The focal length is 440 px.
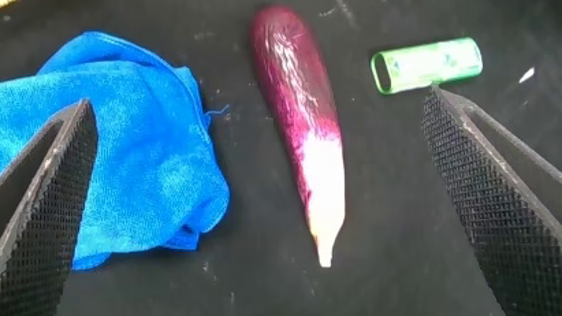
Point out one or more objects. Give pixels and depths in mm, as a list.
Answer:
- cloth (137, 160): 237 mm
- vegetable (298, 112): 281 mm

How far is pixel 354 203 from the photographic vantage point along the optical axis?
318 mm

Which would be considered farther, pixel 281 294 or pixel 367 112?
pixel 367 112

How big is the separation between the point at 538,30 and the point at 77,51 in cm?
37.9

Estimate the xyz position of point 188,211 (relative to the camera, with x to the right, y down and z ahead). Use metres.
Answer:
(-0.050, 0.028, 0.235)

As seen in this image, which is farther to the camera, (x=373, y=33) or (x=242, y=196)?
(x=373, y=33)

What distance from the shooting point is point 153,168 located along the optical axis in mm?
239

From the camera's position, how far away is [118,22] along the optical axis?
284 millimetres

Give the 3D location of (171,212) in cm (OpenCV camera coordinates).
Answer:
(-5.8, 2.9, 23.1)

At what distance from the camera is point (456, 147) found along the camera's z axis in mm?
112

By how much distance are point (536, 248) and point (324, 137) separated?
0.199 m

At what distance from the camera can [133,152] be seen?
0.237 metres

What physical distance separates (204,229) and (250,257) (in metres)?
0.047

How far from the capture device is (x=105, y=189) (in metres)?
0.222

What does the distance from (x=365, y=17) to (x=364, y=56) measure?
3.4 cm

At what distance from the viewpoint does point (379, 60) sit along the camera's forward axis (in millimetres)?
337

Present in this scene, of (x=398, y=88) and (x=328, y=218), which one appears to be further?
(x=398, y=88)

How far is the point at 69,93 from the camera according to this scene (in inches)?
8.60
